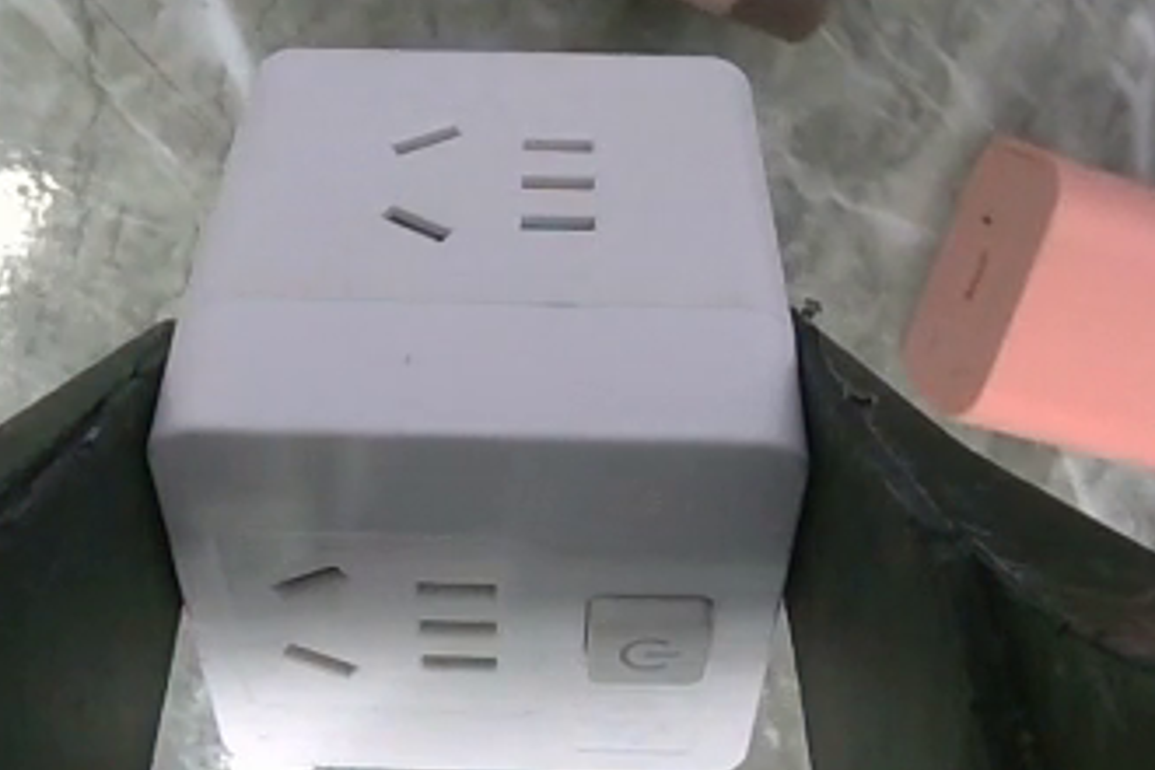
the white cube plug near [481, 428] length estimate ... 7.9 cm
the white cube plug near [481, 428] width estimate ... 5.6 cm
